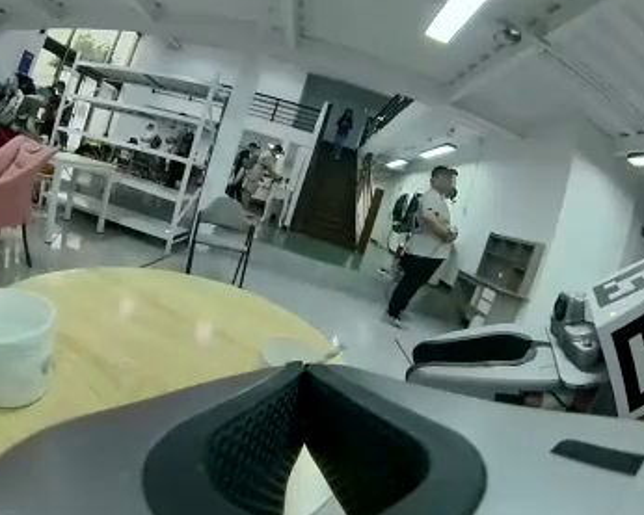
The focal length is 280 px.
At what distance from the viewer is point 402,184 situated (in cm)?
479.2

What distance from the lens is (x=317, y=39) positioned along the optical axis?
2.880 metres

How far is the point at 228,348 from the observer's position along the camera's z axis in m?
0.428

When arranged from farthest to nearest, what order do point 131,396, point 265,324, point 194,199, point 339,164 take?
point 339,164 > point 194,199 > point 265,324 > point 131,396

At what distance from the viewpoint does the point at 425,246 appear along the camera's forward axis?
271.0cm

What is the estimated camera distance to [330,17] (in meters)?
2.389

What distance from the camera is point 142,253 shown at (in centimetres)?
246.6

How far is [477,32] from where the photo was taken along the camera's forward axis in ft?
6.344

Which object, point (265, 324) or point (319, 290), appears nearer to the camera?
point (265, 324)

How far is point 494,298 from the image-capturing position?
2850 millimetres

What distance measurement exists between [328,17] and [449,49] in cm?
132.1

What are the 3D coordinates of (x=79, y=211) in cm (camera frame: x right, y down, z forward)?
(-305.7, -54.1, 279.4)

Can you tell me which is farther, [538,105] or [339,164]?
[339,164]

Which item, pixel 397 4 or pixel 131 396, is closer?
pixel 131 396

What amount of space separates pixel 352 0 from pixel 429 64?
48.07 inches

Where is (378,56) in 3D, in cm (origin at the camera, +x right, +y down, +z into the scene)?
(74.2, -246.5, 296.4)

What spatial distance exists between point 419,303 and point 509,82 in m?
2.984

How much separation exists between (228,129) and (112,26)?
99.07 inches

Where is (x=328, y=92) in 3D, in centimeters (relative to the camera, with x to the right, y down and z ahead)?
(14.5, -283.5, 434.7)

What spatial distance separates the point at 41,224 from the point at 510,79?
516.5cm

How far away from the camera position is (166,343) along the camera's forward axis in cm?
37.9

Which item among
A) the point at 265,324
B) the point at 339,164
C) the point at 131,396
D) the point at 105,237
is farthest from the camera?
the point at 339,164

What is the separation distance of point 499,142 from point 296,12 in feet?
11.349
